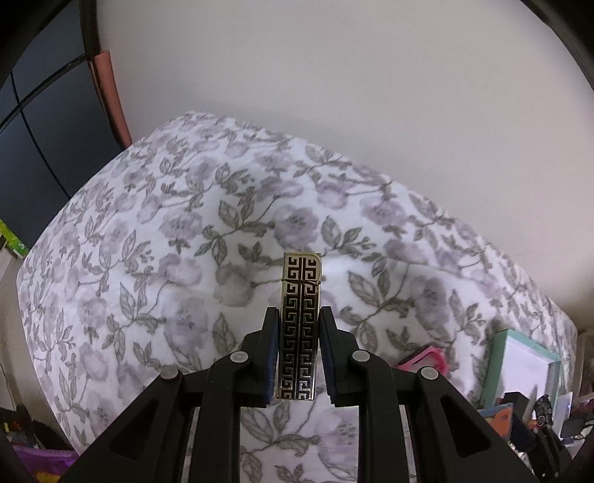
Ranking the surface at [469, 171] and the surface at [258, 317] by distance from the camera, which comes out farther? the surface at [469, 171]
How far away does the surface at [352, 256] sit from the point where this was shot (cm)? 27.3 centimeters
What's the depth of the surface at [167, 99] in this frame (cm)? 57.4 centimeters
